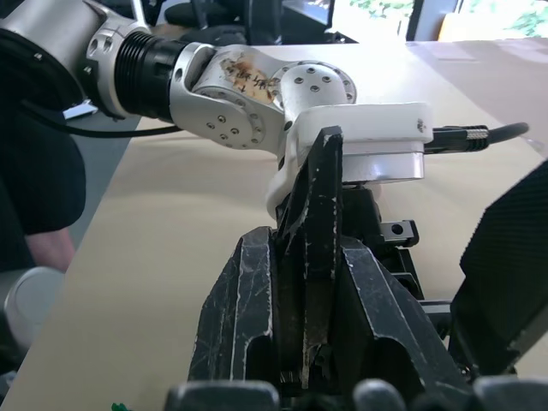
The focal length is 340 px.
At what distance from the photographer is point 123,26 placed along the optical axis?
216mm

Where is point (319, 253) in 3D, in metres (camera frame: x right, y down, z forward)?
(0.009, 0.011, 0.070)

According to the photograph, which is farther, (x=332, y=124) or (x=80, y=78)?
(x=80, y=78)

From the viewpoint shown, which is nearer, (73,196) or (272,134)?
(272,134)

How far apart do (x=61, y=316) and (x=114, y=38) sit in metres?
0.169

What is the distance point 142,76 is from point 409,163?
17.7 centimetres

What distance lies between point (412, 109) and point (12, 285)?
1.235ft

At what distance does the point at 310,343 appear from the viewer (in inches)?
2.94

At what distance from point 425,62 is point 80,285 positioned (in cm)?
50.9

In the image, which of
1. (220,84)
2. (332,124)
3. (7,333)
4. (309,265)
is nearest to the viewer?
(309,265)

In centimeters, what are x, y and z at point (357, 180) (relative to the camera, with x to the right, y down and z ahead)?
(2.7, -0.7, 11.1)

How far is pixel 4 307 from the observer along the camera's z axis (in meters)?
0.303

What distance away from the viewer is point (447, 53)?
51.5 centimetres

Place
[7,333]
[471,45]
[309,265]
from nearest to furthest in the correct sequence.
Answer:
[309,265] → [7,333] → [471,45]

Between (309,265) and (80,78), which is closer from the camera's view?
(309,265)

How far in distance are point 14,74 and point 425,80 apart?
0.431 m

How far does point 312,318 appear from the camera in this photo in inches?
2.87

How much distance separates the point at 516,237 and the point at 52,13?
27.3 centimetres

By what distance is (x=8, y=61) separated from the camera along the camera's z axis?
0.217 meters

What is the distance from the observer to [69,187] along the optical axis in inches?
28.40

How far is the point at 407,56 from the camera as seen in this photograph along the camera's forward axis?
1.652ft

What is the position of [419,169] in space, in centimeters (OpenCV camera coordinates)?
(4.8, -1.1, 11.1)

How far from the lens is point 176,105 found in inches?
8.47
